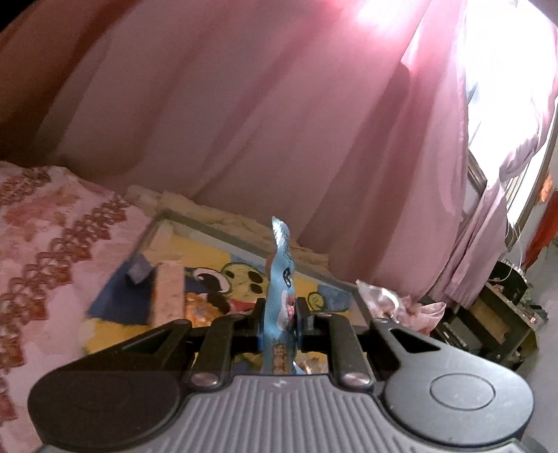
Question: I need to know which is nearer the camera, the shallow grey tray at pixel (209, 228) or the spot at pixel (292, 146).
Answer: shallow grey tray at pixel (209, 228)

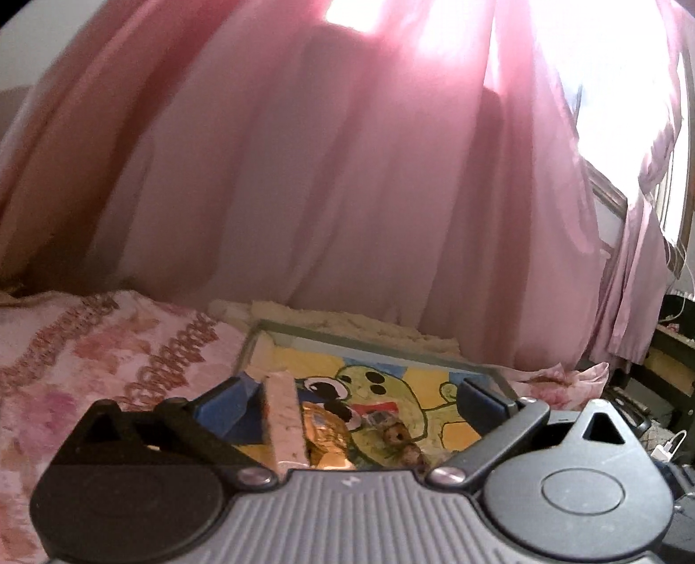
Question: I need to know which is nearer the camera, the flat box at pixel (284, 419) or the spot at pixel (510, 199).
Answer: flat box at pixel (284, 419)

